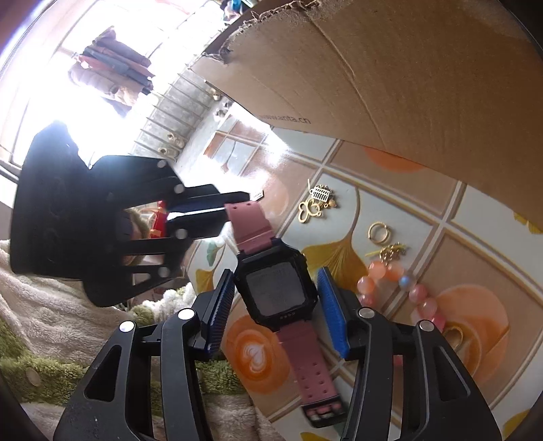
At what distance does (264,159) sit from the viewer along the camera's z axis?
0.725 feet

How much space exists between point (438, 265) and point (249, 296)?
110 mm

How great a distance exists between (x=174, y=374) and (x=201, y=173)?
1.067ft

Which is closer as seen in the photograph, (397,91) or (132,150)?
(397,91)

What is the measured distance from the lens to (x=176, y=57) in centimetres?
160.9

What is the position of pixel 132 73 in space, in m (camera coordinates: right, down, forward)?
(-1.140, -1.176, 1.013)

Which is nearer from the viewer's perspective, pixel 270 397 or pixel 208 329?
pixel 208 329

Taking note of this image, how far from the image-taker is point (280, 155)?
0.672 feet

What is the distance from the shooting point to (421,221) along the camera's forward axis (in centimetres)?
10.2

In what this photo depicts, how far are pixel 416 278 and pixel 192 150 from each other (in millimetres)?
2186

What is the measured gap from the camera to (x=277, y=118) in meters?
0.189

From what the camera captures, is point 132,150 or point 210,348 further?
point 132,150

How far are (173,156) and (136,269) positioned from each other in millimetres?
2405

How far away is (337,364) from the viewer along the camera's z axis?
0.349 feet

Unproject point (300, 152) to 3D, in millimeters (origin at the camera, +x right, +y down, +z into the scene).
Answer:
(21, -66, 187)

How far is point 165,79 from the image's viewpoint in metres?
1.666

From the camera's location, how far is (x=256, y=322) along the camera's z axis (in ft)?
0.363

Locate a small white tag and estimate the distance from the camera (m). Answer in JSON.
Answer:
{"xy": [257, 194], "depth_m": 0.209}
